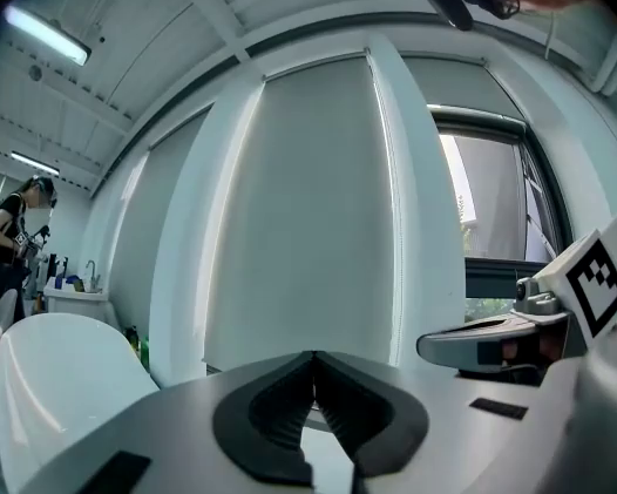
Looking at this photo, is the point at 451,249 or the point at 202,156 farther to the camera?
the point at 202,156

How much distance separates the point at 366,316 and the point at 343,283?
128 mm

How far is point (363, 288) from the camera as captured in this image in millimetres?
530

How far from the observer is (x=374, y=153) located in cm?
64.7

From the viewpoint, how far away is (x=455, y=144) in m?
0.70

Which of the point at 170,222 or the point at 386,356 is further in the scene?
the point at 170,222

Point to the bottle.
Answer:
[144,346]

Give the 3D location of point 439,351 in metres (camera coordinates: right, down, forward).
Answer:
(0.118, 0.091, 0.120)

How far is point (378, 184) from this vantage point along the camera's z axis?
60.6 cm

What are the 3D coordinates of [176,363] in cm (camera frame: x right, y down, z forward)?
(-53.3, 45.1, 52.0)

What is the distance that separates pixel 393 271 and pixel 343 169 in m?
0.43

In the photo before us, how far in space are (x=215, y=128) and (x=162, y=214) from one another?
731 mm

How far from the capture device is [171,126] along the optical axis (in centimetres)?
141.3

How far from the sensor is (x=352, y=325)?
51.0 centimetres

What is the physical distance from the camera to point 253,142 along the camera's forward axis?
0.90m

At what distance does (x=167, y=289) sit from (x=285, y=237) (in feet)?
1.72

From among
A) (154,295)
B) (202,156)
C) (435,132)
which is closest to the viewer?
(435,132)

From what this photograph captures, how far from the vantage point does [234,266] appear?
2.325 ft
